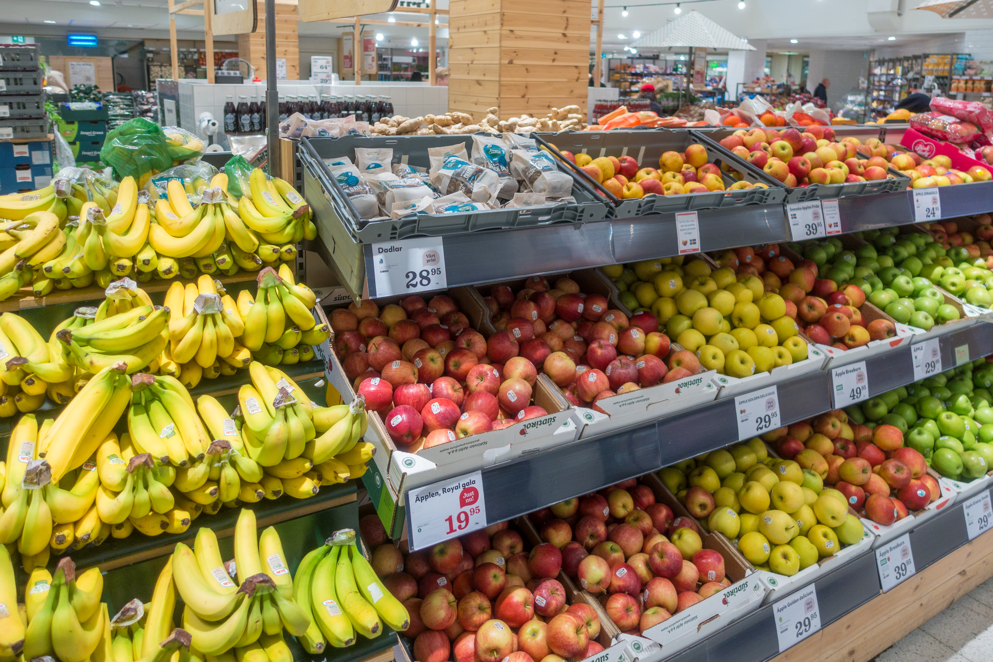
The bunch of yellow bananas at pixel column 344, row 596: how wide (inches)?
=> 6.6 in
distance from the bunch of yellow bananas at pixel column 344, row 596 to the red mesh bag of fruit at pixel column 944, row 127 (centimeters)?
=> 245.5 cm
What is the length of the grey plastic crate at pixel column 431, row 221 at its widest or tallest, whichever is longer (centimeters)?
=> 54.4 cm
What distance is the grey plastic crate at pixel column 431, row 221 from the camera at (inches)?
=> 56.6 in
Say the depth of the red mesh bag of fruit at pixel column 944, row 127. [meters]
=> 2.740 m
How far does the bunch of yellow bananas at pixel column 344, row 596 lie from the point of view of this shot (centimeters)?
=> 135.4 cm
